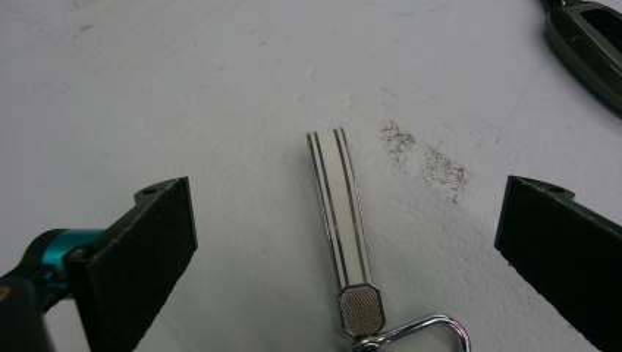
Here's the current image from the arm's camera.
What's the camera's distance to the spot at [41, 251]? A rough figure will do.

7 cm

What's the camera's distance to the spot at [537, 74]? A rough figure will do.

19 cm

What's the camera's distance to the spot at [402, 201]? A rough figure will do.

15 cm

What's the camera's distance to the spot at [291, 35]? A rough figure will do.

21 cm

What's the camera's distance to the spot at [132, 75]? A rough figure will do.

19 cm

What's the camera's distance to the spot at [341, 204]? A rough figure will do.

13 cm

